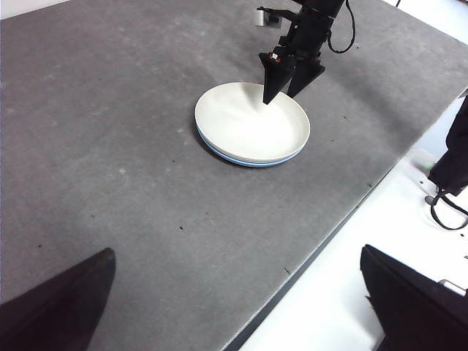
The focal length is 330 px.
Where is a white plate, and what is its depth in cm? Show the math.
Pixel: (251, 131)
Opposite edges: (198, 102), (305, 143)
Size in the image = sqrt((305 - 198)**2 + (143 - 102)**2) = 115 px
Real size ~ 20.0 cm
Distance = focal length * real size / size in the image = 330 * 20.0 / 115 = 57.4 cm
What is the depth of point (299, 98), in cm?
67.7
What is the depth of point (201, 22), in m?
0.789
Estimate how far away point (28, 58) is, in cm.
63.9
